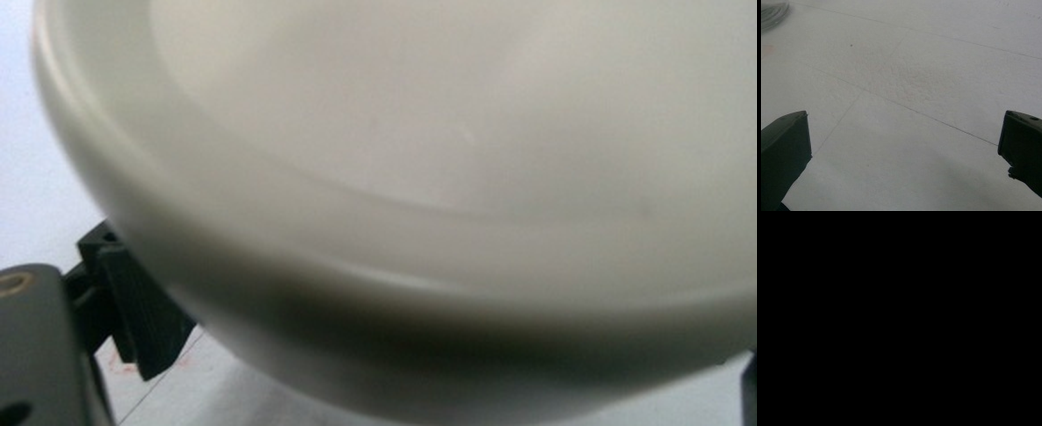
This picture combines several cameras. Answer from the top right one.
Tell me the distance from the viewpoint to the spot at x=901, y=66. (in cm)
~19.1 cm
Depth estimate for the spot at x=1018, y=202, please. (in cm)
~12.5 cm
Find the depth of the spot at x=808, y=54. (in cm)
~21.5 cm
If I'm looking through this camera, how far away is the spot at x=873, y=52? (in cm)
~20.6 cm
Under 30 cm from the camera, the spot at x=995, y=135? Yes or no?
Yes
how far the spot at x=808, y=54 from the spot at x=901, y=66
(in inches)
~4.4 in
